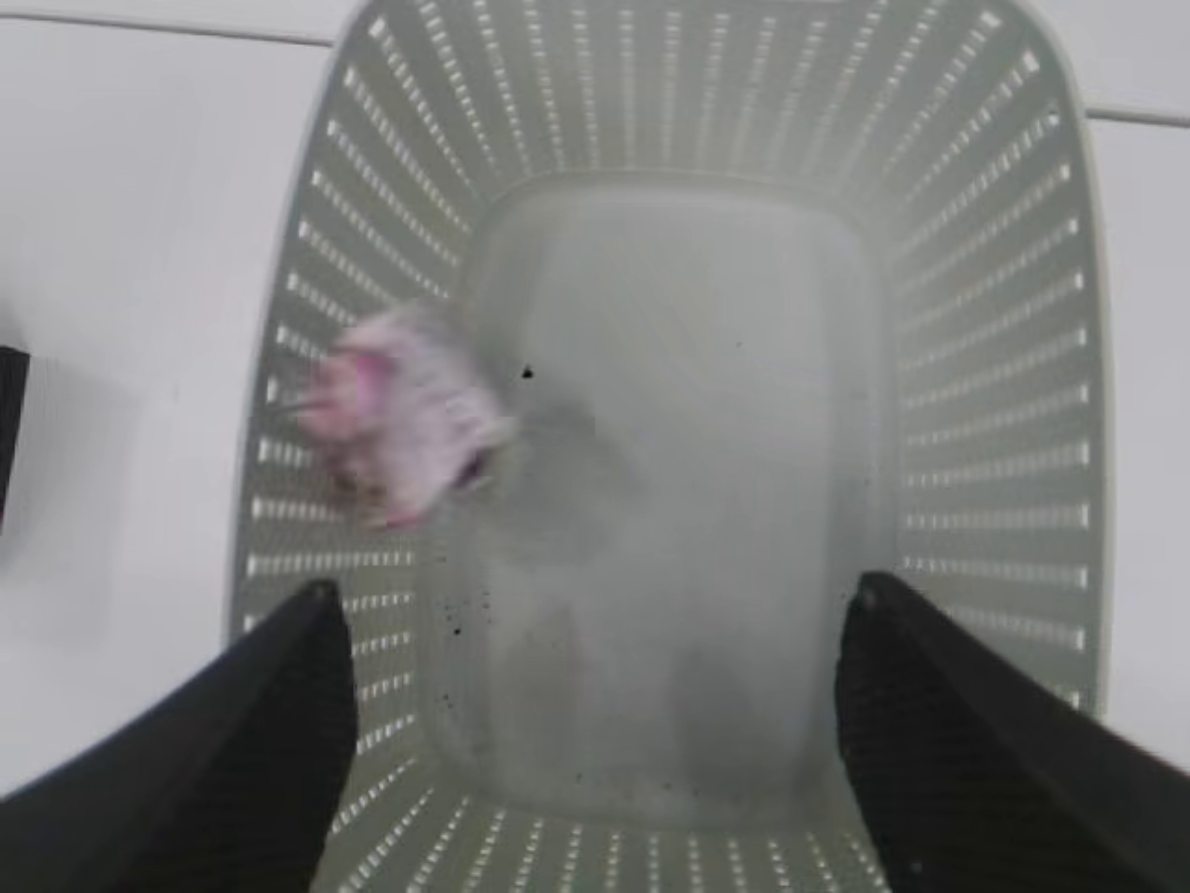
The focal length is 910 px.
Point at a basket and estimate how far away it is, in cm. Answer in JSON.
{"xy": [763, 252], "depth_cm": 26.4}
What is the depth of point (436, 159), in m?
0.23
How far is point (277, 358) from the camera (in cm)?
18.1
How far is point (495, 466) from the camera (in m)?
0.26
